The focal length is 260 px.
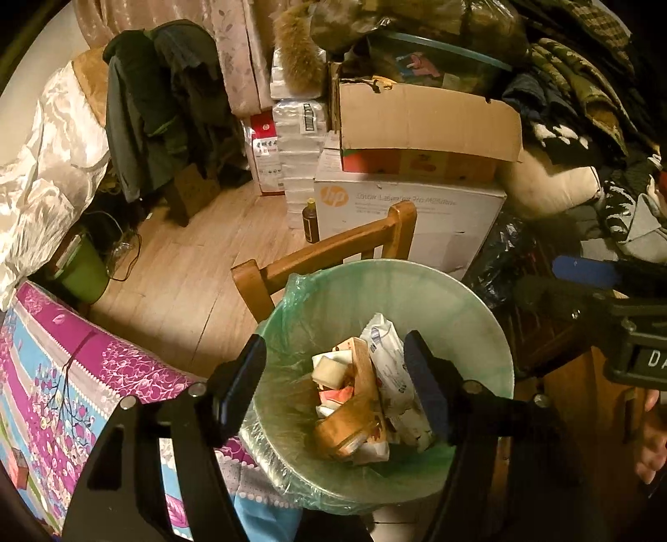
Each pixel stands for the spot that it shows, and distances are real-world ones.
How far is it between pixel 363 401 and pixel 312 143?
772mm

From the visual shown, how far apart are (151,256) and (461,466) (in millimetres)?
1372

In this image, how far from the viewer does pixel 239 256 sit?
1.022 m

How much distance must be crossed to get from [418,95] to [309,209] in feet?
2.060

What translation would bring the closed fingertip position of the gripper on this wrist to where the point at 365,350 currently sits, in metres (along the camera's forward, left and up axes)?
(0.192, -0.039, -0.063)

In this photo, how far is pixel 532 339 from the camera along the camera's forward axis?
0.570m

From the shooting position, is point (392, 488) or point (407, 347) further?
point (392, 488)

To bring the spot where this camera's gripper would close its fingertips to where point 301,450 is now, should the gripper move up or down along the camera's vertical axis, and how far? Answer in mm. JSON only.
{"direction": "down", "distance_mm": 125}

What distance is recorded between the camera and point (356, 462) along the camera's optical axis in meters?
0.232

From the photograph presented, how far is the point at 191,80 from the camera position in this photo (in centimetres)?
61.2

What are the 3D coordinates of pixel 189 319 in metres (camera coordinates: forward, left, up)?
(0.840, 0.547, -0.166)

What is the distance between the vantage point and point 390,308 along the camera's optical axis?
12.65 inches

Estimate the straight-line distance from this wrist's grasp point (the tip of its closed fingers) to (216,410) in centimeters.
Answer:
7.4

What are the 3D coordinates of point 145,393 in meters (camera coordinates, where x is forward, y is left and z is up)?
(0.206, 0.214, -0.133)

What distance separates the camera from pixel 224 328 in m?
0.825

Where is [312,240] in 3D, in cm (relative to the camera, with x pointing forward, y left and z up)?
(101.0, 9.0, 14.1)

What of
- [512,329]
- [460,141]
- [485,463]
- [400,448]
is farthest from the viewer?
[512,329]

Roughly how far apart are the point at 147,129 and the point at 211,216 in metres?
0.599

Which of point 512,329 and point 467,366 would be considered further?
point 512,329

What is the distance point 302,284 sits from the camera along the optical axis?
23.7 cm

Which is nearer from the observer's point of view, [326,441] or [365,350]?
[326,441]

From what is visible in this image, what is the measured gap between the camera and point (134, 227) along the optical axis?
113.6 centimetres

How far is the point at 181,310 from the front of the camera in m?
0.861

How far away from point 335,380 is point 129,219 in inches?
58.87

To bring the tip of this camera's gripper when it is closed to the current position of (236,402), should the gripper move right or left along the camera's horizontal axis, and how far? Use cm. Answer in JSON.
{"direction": "left", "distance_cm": 3.5}

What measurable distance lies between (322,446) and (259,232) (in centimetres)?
100.5

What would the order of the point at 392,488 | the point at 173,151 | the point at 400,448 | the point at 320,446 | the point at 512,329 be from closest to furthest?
1. the point at 392,488
2. the point at 320,446
3. the point at 400,448
4. the point at 512,329
5. the point at 173,151
